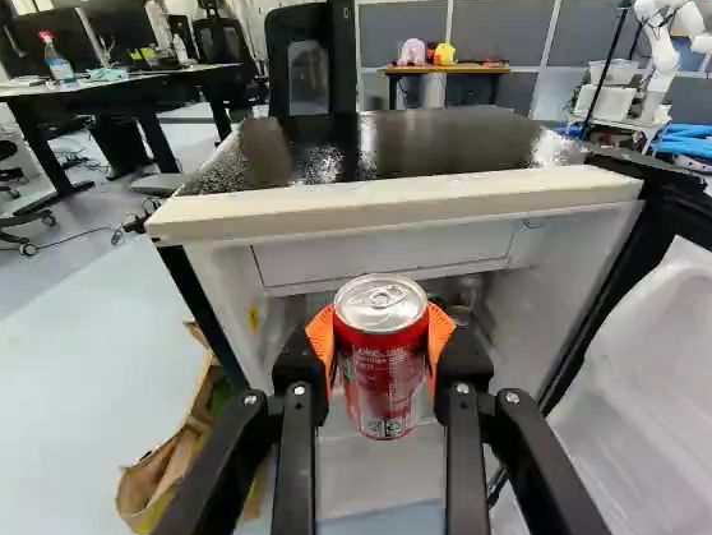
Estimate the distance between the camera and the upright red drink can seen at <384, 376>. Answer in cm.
17.5 centimetres
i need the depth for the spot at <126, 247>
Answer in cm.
181.9 centimetres
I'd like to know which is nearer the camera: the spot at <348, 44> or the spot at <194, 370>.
the spot at <348, 44>
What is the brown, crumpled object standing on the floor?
A paper bag
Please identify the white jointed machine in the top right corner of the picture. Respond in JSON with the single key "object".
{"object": "robotic arm"}
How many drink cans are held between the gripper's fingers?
One can
